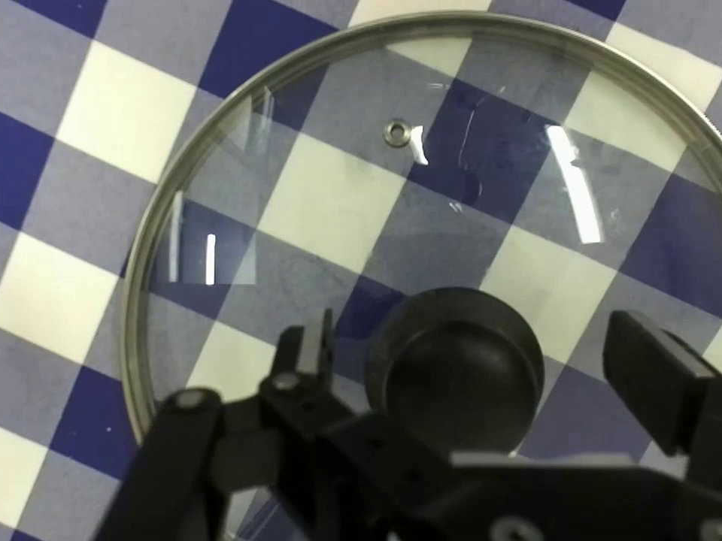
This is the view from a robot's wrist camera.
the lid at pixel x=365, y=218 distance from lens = 21.4 centimetres
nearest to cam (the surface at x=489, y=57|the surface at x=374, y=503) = the surface at x=374, y=503
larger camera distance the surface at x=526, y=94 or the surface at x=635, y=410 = the surface at x=526, y=94
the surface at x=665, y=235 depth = 20.7 centimetres
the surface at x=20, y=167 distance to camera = 22.1 centimetres
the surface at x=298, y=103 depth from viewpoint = 21.0 centimetres
